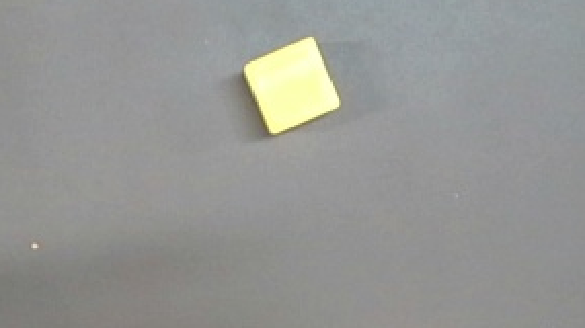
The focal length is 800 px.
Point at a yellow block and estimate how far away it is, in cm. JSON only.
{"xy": [290, 80], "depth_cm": 53.0}
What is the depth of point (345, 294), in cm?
60.0
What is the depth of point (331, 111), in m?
0.57
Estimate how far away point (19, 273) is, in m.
0.59
